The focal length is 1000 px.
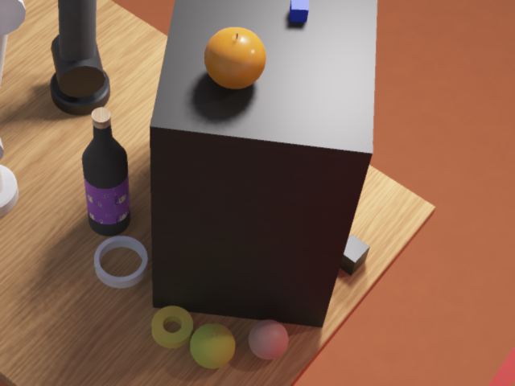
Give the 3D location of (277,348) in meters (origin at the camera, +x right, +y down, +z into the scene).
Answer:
(0.032, 0.257, 1.642)

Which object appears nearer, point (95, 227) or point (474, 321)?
point (95, 227)

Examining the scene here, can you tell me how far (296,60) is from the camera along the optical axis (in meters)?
1.398

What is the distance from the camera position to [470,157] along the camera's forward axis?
312.5 cm

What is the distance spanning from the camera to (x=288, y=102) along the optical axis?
4.442 feet

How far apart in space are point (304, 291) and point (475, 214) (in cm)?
149.2

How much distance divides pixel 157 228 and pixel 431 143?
1.786 m

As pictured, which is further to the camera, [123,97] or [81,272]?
[123,97]

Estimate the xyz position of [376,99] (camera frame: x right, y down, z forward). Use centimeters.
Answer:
(38.7, -30.4, 323.1)

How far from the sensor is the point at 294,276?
62.74 inches

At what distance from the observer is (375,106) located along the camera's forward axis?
3.213 meters

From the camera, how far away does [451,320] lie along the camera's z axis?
278.8 centimetres

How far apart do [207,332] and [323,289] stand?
202 millimetres

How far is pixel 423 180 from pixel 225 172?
5.798ft

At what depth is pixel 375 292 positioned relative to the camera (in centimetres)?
282.0

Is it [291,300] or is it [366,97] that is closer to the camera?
[366,97]

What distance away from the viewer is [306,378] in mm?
2654
